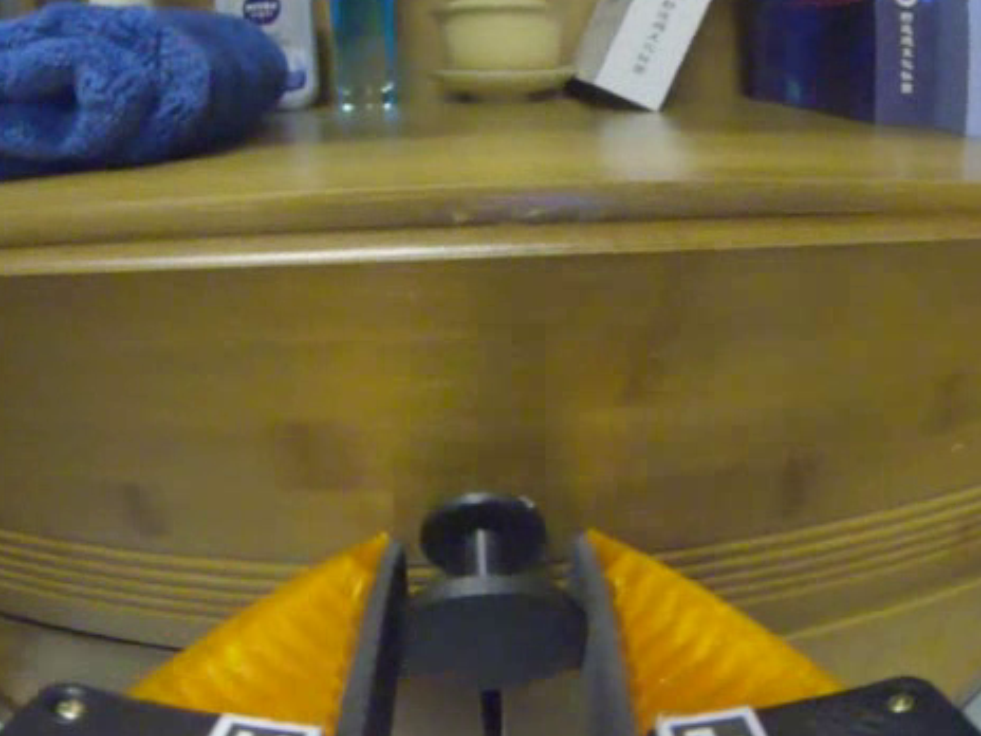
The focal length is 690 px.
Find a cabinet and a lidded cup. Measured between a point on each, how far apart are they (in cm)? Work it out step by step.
Cabinet: pixel (478, 383), depth ≈ 13.3 cm
Lidded cup: pixel (500, 28), depth ≈ 36.3 cm
Offset in the image plane ≈ 18.6 cm
Depth offset = 36.3 - 13.3 = 23.0 cm
Distance = √(offset in the image plane² + depth offset²) = √(18.6² + 23.0²) = 29.6 cm
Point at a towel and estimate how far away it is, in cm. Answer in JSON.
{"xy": [34, 94], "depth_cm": 17.1}
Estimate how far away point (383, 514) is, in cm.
14.1
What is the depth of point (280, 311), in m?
0.13
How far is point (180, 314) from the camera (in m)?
0.13
